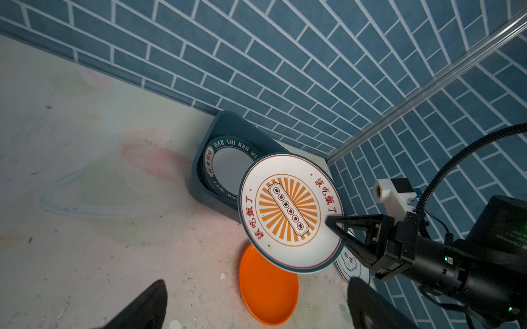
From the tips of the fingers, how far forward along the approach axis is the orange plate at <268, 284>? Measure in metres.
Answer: It's 0.192 metres.
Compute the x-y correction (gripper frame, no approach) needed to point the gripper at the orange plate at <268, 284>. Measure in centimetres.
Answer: Go 2.8 centimetres right and 26.8 centimetres down.
